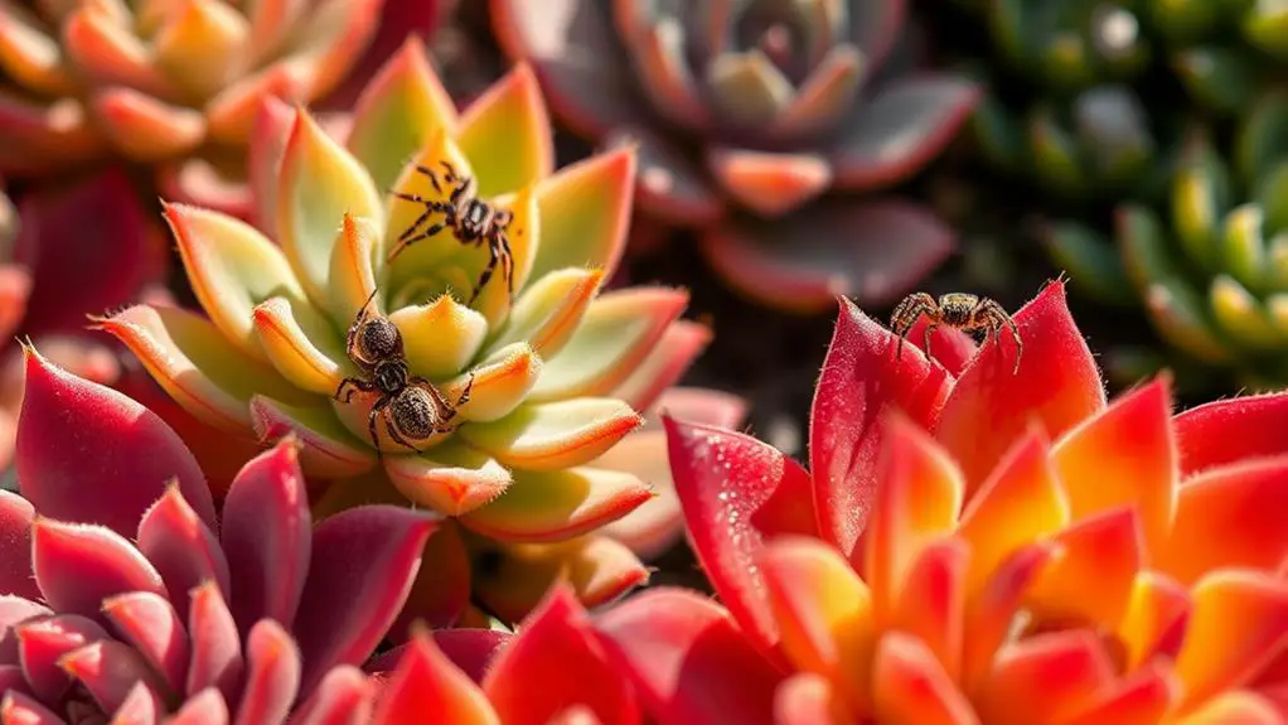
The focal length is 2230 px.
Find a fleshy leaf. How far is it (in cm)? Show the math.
Location: (862, 416)
Endpoints: (831, 540), (882, 328)
Apparent size = sqrt((882 - 831)^2 + (540 - 328)^2) = 218 px
Actual size: about 2.0 cm
Distance = focal length * actual size / apparent size = 2230 * 2.0 / 218 = 20.5 cm
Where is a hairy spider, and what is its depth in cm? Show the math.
Location: (395, 383)
Endpoints: (353, 319), (429, 436)
Apparent size = sqrt((429 - 353)^2 + (436 - 319)^2) = 140 px
Actual size: about 1.4 cm
Distance = focal length * actual size / apparent size = 2230 * 1.4 / 140 = 22.3 cm
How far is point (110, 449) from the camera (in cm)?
21.0
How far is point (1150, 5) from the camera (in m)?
0.300
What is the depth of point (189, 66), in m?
0.270
